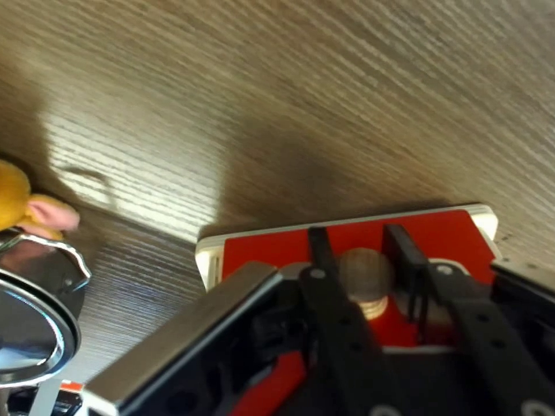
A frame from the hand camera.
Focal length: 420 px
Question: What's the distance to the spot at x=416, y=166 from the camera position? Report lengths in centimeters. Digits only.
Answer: 19

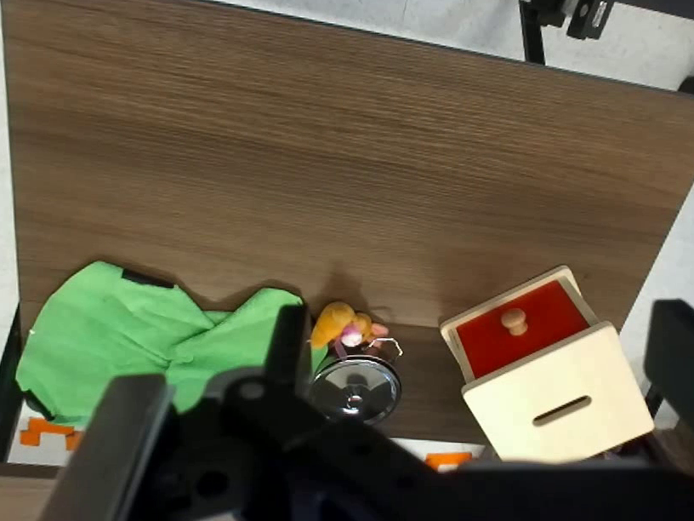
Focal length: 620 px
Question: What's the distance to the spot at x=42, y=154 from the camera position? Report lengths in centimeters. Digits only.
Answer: 56

